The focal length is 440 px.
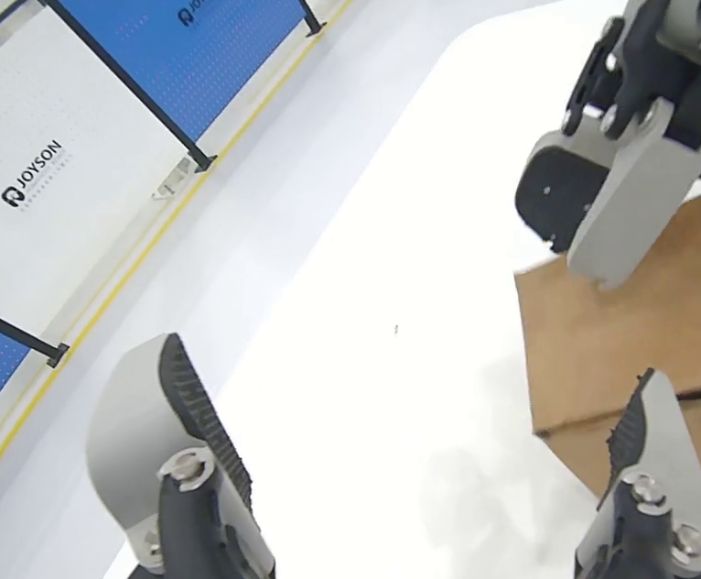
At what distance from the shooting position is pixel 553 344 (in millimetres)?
150

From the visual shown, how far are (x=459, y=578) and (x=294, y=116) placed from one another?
2.82m

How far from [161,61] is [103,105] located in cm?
44.7

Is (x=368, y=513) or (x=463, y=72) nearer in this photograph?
(x=368, y=513)

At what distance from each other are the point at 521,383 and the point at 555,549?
3.63 inches

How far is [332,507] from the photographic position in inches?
10.24

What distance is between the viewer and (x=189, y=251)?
2.40 meters

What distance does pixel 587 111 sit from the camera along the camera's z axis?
169 mm

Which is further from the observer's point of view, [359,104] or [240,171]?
[240,171]

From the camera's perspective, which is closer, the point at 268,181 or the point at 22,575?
the point at 22,575

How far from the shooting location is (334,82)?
107.96 inches

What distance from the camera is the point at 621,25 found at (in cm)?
15.1

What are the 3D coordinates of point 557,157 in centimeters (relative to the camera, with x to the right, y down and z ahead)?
(8.1, -5.3, 17.1)

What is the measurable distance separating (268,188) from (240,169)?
1.476ft

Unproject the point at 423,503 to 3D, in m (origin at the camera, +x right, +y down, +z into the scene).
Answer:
(0.039, 0.119, 0.228)

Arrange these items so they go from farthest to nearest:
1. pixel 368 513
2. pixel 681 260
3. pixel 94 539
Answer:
pixel 94 539 → pixel 368 513 → pixel 681 260

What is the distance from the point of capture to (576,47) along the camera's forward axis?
0.42 m

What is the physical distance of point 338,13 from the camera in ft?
11.73

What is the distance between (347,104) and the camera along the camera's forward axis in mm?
2458

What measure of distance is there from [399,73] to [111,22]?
1606 millimetres

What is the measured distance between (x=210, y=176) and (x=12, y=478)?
6.192 ft

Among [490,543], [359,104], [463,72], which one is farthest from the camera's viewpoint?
[359,104]

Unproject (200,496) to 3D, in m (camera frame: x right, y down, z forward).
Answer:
(-0.027, 0.037, 0.078)
